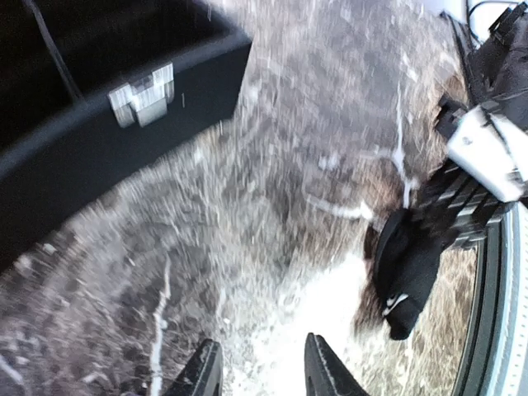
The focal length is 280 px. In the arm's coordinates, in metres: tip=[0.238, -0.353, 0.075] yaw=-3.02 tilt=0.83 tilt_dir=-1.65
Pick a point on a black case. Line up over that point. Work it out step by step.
Black case: pixel (67, 150)
Spot straight below the gripper: (238, 333)
Gap right in the picture ≈ -0.086 m
Gap up in the picture ≈ 0.074 m
Picture right, in the arm's axes = (cos(yaw), sin(yaw)) = (cos(-3.02), sin(-3.02)) = (-0.993, -0.121)
Picture up, in the arm's axes = (-sin(yaw), cos(yaw)) = (0.121, -0.993)
Move = gap right × picture right + gap up × picture up = -0.086 × (-0.993, -0.121) + 0.074 × (0.121, -0.993) = (0.094, -0.063) m
New position = tip + move = (0.238, -0.353) + (0.094, -0.063) = (0.332, -0.416) m
Distance to move = √(0.094² + (-0.063)²) = 0.113 m
Lined up to begin with (within 0.02 m)? 0.113 ≥ 0.02, so no
